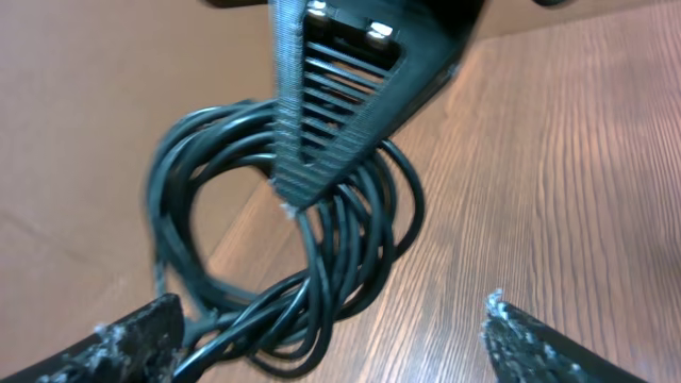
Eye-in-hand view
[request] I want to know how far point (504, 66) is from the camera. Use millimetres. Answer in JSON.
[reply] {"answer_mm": 671}
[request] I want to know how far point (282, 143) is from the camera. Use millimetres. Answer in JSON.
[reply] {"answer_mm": 123}
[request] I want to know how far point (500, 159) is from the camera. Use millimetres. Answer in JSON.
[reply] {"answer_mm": 522}
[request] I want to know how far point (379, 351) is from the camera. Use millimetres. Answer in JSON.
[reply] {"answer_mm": 408}
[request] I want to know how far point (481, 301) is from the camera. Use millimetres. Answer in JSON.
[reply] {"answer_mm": 396}
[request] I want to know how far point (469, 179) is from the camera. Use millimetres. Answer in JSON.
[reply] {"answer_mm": 523}
